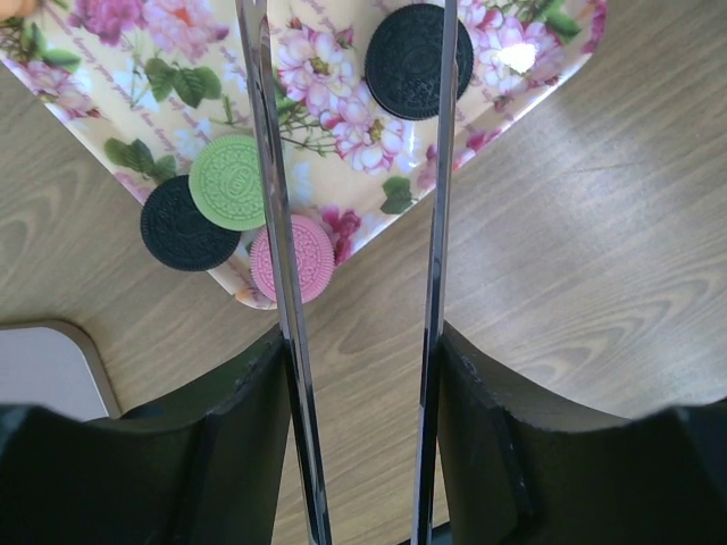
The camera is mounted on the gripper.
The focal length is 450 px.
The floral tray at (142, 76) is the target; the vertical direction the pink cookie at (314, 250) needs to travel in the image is up.
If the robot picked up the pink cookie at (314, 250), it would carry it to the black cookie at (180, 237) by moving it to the left in the frame.
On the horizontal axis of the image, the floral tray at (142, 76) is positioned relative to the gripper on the left.
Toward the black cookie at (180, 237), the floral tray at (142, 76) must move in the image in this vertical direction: down.
